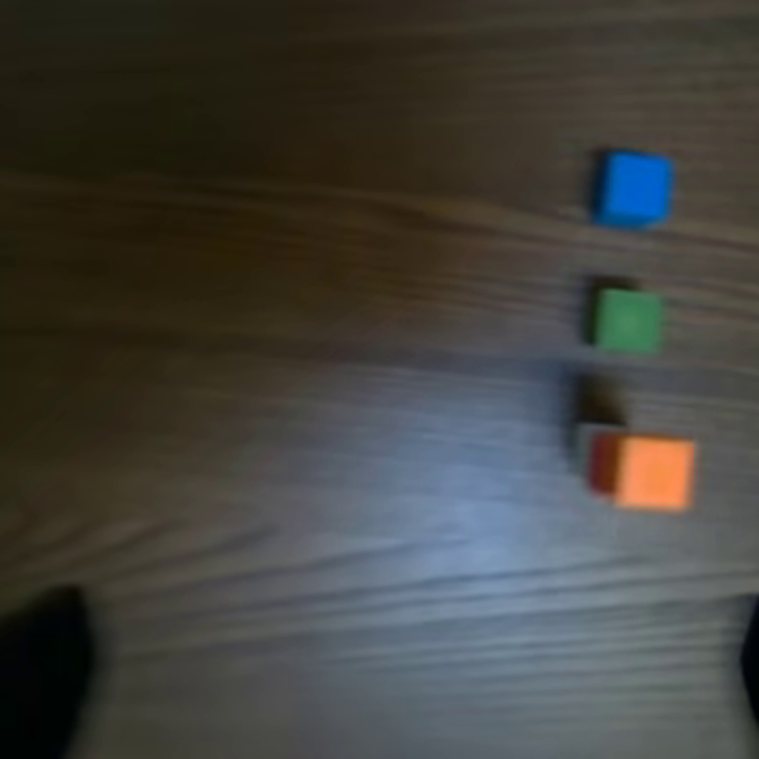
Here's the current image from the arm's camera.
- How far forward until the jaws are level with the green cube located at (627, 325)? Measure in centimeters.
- approximately 21.8 centimeters
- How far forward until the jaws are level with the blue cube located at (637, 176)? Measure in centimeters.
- approximately 24.9 centimeters
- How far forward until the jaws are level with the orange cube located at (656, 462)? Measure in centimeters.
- approximately 15.0 centimeters
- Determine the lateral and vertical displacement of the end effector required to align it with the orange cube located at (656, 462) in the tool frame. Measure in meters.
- 0.083 meters to the right, 0.067 meters down
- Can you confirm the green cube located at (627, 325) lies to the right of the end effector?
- yes
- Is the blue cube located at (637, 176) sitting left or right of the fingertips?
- right
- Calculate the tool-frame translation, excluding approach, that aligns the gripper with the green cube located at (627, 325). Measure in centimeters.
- 8.3 centimeters to the right, 3.9 centimeters down
